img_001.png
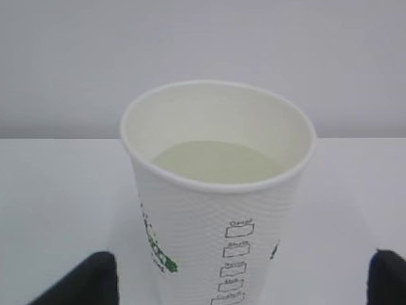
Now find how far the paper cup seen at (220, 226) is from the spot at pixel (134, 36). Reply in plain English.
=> The distance of the spot at pixel (134, 36) from the paper cup seen at (220, 226) is about 24.2 centimetres.
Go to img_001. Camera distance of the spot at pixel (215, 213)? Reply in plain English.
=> The distance from the camera to the spot at pixel (215, 213) is 17.0 centimetres.
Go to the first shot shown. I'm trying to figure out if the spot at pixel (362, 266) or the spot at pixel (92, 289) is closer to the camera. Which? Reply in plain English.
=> Of the two, the spot at pixel (362, 266) and the spot at pixel (92, 289), the one nearest the camera is the spot at pixel (92, 289).
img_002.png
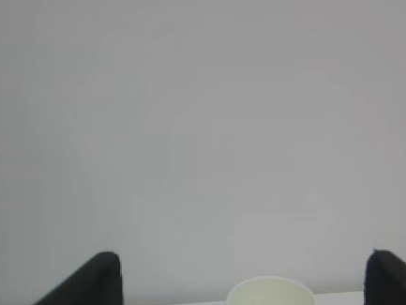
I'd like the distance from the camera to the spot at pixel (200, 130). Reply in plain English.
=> As far as I can tell, the spot at pixel (200, 130) is 55.9 centimetres from the camera.
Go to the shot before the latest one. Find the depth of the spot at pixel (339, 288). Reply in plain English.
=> Looking through the camera, the spot at pixel (339, 288) is about 27.0 centimetres away.
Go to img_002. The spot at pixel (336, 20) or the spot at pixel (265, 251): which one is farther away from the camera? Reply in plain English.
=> Checking the spot at pixel (336, 20) against the spot at pixel (265, 251), the farther from the camera turns out to be the spot at pixel (265, 251).
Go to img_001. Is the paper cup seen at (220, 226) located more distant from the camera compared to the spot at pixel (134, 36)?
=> No
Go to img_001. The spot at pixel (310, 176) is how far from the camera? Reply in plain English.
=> The photo places the spot at pixel (310, 176) at a depth of 36.5 centimetres.
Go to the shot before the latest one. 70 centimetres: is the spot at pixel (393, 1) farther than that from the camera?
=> No
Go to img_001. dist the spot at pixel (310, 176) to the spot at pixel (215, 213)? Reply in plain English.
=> As the crow flies, the spot at pixel (310, 176) to the spot at pixel (215, 213) is 21.2 centimetres.
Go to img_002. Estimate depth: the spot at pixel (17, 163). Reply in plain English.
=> The spot at pixel (17, 163) lies at roughly 58.2 centimetres from the camera.
